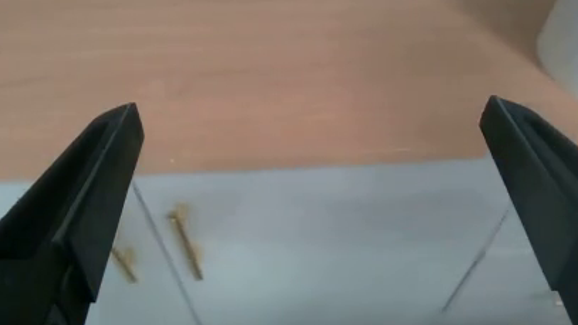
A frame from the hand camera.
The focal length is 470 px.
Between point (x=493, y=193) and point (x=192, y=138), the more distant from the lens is point (x=493, y=193).
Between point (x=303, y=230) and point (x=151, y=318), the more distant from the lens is point (x=151, y=318).
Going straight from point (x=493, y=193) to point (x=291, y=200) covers 8 in.
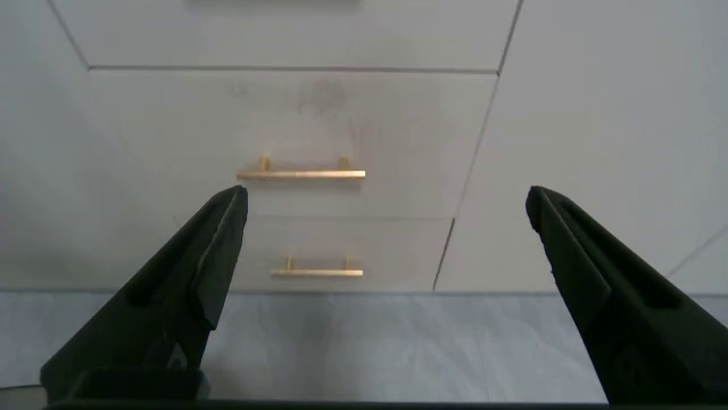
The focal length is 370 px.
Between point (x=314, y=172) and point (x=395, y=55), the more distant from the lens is point (x=314, y=172).
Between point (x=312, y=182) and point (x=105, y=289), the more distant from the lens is point (x=105, y=289).
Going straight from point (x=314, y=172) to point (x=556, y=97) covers 12 in.
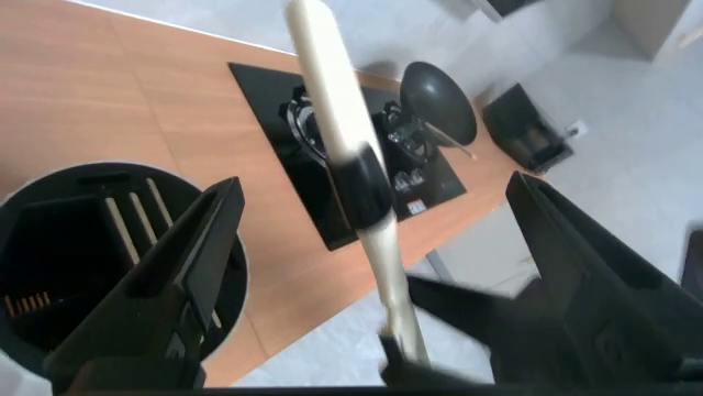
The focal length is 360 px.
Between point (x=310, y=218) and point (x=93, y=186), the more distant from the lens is point (x=310, y=218).
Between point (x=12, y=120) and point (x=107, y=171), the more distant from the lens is point (x=12, y=120).
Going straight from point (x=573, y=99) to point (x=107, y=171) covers 70 in.
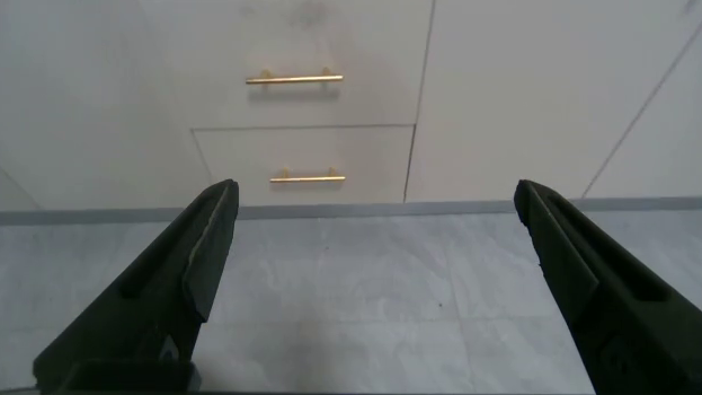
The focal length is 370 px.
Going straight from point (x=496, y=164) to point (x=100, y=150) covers 33 in.
